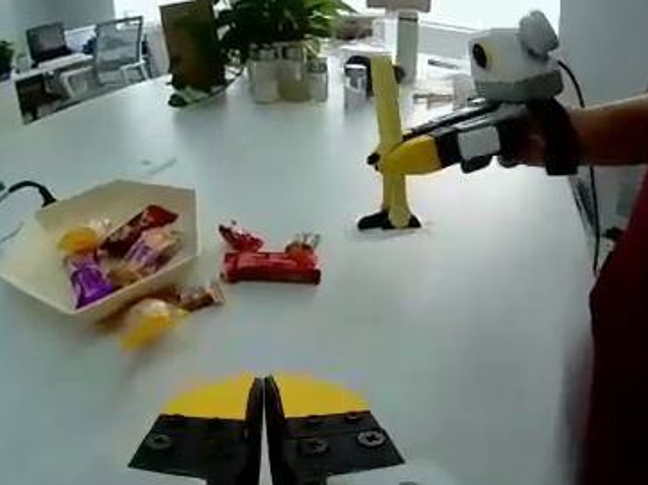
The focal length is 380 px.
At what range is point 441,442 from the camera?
0.20 meters

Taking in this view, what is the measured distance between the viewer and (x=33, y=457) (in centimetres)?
15.4

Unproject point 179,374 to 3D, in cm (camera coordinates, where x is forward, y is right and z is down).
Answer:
(23.1, -9.4, 9.2)

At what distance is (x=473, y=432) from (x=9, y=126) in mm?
2883

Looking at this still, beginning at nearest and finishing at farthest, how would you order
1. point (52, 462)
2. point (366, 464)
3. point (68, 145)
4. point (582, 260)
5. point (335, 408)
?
1. point (366, 464)
2. point (335, 408)
3. point (52, 462)
4. point (582, 260)
5. point (68, 145)

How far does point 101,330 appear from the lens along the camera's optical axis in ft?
0.82

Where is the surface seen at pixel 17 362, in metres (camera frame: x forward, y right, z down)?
(0.208, -0.229, 0.101)

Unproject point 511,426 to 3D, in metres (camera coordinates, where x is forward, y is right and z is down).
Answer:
(0.205, 0.127, 0.122)

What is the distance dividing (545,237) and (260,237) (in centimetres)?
32.3

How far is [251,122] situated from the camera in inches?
26.52

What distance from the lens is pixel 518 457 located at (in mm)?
186

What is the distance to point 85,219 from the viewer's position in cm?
35.9

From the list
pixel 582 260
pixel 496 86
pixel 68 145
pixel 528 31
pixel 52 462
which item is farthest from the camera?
pixel 68 145

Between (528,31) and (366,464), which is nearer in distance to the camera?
(366,464)

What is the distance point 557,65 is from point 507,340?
227mm

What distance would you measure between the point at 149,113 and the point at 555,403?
0.86 m

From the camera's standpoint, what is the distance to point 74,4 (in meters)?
3.13

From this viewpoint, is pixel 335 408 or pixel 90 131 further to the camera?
pixel 90 131

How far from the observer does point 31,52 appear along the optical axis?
6.511ft

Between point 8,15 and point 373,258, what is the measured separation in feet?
16.77

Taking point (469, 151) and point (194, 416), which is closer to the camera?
point (194, 416)

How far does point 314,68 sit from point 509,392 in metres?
0.75

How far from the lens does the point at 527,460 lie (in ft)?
0.60
